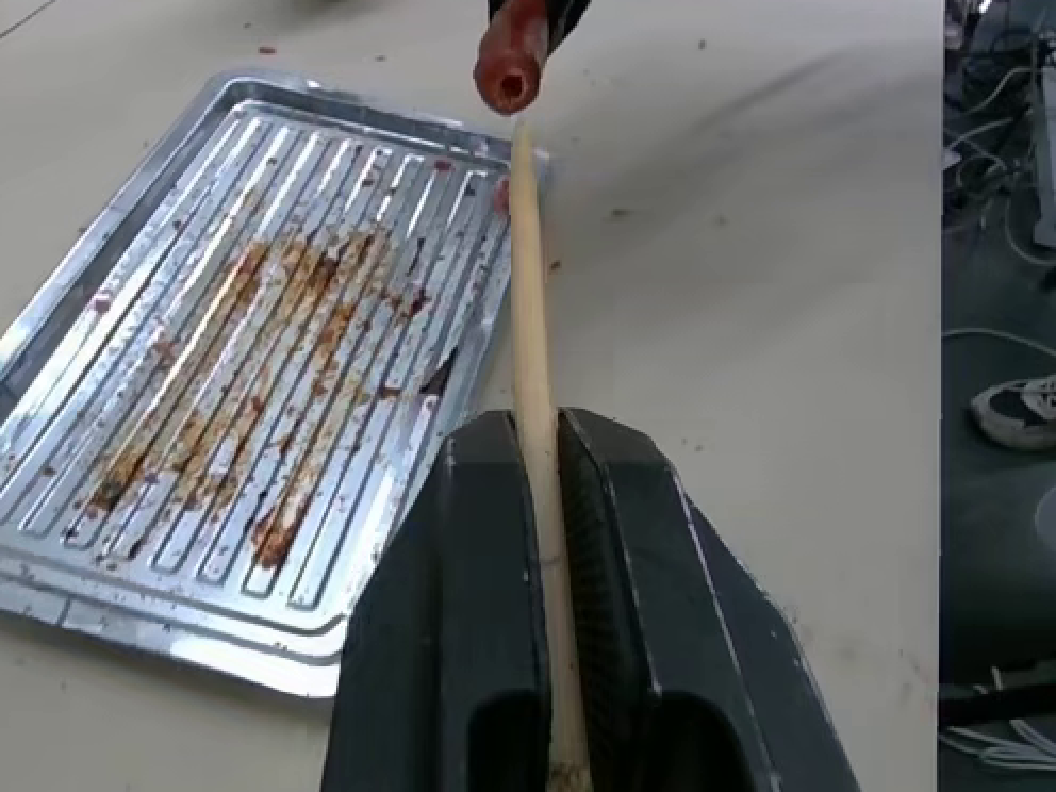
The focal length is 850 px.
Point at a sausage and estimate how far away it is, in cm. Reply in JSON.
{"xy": [507, 75], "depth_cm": 18.8}
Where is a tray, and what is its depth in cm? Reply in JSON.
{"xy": [182, 458], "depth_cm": 23.6}
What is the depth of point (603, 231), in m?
0.308
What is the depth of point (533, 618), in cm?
6.3
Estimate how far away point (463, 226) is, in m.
0.303
